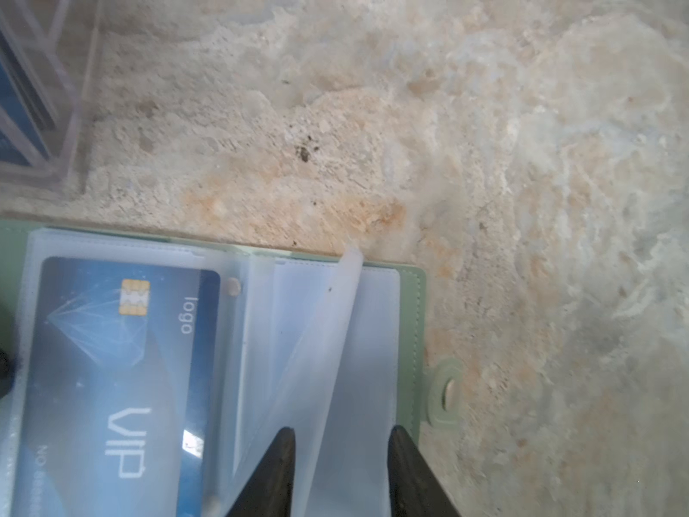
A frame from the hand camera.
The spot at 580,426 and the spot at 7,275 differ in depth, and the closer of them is the spot at 7,275.
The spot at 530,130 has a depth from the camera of 15.5 cm.
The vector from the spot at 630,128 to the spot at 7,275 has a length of 29.0 cm.
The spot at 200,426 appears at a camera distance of 9.6 cm.
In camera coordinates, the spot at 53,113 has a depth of 9.3 cm.
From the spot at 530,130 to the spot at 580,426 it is 14.1 cm.
